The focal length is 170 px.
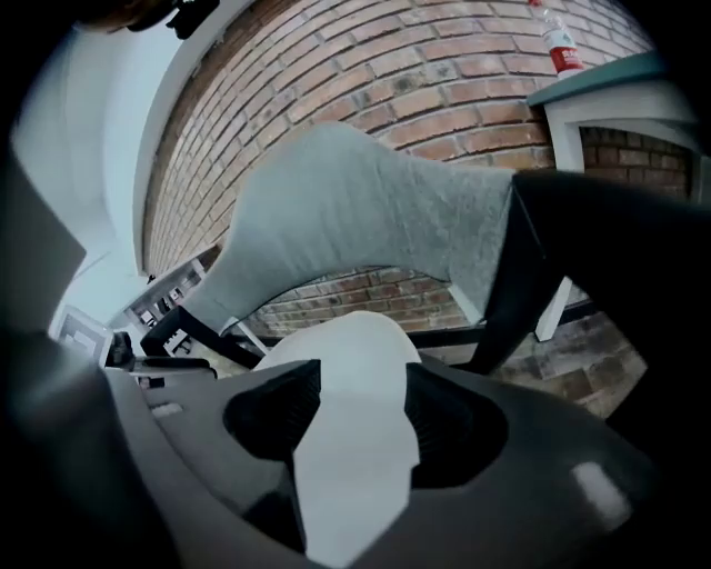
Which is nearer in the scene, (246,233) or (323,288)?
(246,233)

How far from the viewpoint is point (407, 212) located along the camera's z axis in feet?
0.56

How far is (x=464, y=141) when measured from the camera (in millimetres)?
268

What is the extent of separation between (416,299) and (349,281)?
23.3cm

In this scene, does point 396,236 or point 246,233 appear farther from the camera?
point 246,233

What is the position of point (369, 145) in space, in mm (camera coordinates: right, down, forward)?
(14, -169, 174)

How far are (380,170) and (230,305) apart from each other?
365 mm

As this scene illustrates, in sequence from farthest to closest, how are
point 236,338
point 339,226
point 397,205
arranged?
1. point 236,338
2. point 339,226
3. point 397,205

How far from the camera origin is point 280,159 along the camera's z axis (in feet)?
0.81

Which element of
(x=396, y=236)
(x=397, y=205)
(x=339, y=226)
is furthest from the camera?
(x=339, y=226)

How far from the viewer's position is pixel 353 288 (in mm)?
582

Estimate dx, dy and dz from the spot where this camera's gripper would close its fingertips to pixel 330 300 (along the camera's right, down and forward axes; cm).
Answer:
(-10.1, 2.5, 54.6)

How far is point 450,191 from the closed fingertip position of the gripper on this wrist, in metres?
0.15

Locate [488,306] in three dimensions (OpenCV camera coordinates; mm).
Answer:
(108, 21, 118)

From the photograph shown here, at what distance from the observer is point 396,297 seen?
1.827 feet

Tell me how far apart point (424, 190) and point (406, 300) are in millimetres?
456

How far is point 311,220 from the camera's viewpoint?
266 millimetres

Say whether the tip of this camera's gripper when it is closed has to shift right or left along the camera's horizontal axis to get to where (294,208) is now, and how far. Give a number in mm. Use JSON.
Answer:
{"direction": "left", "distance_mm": 101}

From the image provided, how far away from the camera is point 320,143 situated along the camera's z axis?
0.21 meters

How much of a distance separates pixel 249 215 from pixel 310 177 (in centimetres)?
14.9

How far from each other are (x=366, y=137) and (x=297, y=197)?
0.476ft

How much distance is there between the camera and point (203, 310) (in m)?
0.26

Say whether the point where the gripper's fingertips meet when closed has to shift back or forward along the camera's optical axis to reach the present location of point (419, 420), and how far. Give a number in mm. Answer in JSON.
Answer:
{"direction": "back", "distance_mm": 34}

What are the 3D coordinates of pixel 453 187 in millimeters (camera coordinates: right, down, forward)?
(75, -73, 110)

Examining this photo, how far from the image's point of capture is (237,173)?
44.2cm

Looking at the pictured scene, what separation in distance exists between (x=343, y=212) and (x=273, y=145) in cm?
38.0

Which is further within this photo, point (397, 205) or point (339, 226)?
point (339, 226)
